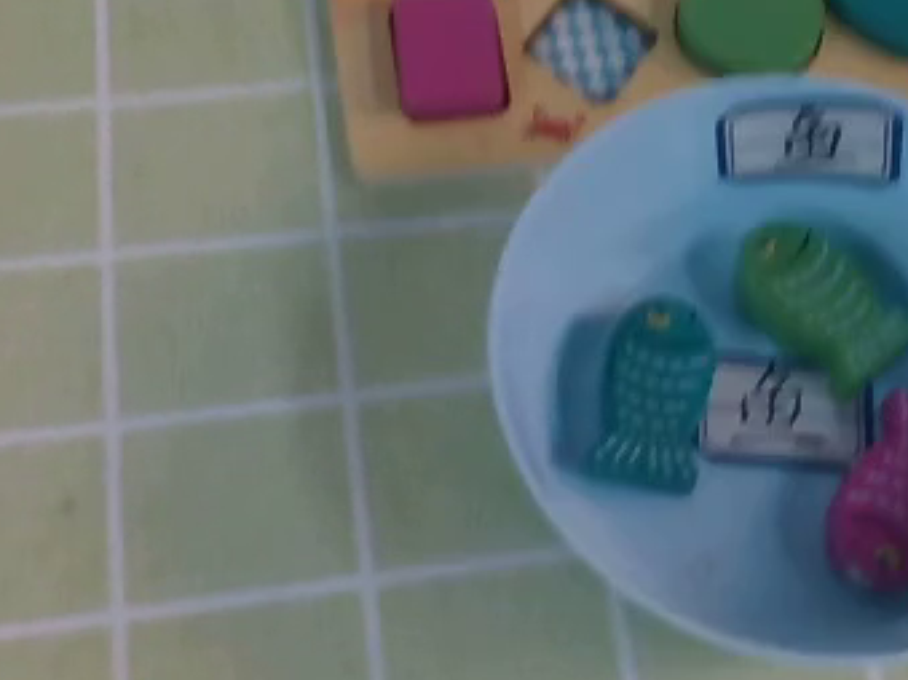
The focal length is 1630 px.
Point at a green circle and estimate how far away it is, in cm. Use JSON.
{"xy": [751, 12], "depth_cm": 37.7}
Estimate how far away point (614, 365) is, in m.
0.329
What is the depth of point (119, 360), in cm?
33.9
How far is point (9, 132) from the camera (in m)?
0.363
